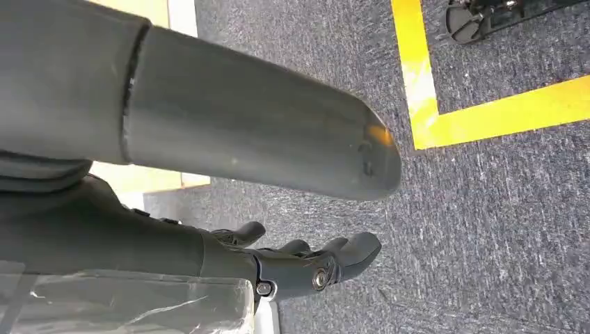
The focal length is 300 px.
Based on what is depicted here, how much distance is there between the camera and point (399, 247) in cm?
70.3

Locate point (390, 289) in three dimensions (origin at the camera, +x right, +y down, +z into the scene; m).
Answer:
(0.232, 0.292, 0.729)

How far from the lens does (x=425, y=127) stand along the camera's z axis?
25.07 inches

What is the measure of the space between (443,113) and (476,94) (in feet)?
0.226

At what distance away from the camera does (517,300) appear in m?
0.533

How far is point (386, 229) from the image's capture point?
28.66 inches

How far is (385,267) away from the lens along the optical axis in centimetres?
73.5

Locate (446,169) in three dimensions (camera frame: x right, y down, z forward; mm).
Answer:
(307, 1, 611)

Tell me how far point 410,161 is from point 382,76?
0.209 m

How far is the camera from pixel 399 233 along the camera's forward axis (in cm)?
70.0

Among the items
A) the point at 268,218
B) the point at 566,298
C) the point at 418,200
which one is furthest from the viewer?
the point at 268,218

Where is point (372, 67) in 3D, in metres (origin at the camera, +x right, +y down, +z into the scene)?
(0.185, -0.245, 0.721)

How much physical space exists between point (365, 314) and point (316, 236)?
9.80 inches

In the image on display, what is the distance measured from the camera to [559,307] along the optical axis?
1.614ft

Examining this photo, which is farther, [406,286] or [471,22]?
[406,286]

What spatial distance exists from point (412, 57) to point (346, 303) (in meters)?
0.655

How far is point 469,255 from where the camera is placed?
1.927ft

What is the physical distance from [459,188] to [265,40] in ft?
2.514

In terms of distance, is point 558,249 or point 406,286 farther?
point 406,286

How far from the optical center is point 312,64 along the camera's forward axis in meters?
0.867

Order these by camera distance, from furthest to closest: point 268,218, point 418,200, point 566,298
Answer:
point 268,218
point 418,200
point 566,298

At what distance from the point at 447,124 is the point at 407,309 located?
430 mm

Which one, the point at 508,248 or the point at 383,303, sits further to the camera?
the point at 383,303
